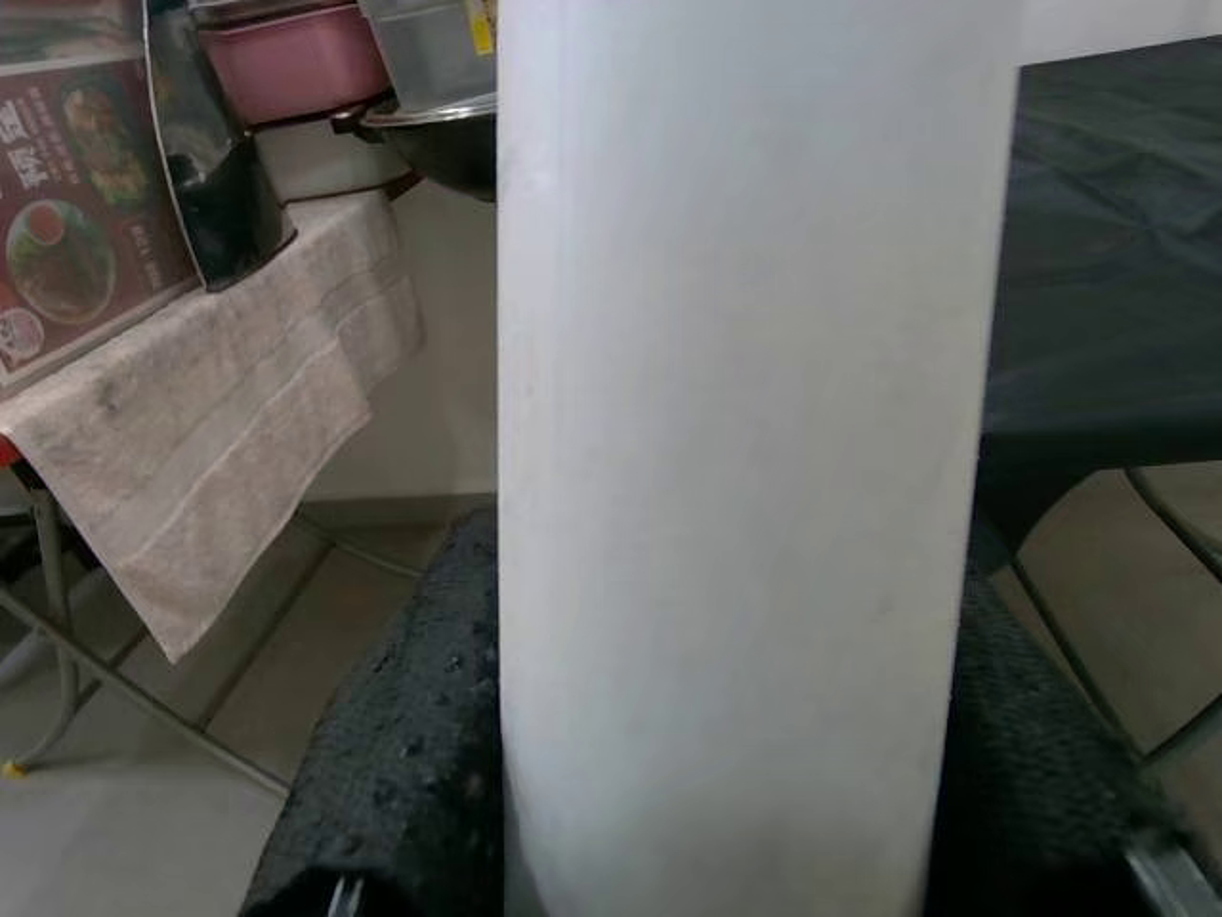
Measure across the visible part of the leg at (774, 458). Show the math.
Real span ≈ 3.7 cm
Endpoints: (499, 458), (976, 458)
Span in the image = 976 - 499 = 477 px
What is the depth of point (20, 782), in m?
1.06
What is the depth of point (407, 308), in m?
0.98
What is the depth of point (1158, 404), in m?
0.32
